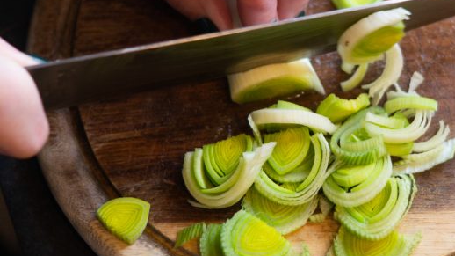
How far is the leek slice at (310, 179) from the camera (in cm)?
43.3
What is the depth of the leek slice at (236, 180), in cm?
42.7
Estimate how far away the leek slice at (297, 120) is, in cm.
44.0
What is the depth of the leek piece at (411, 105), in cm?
45.3
